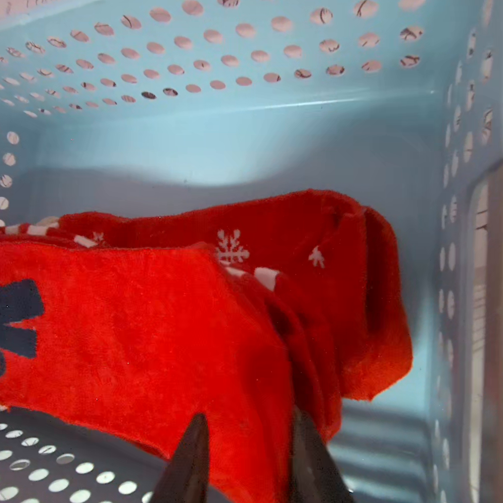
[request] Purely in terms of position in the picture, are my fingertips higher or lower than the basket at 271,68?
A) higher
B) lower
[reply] B
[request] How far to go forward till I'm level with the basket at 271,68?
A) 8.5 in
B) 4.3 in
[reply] B
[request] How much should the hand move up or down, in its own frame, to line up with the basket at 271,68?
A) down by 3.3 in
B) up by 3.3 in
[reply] B
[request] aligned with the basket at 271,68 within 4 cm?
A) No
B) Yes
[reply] A
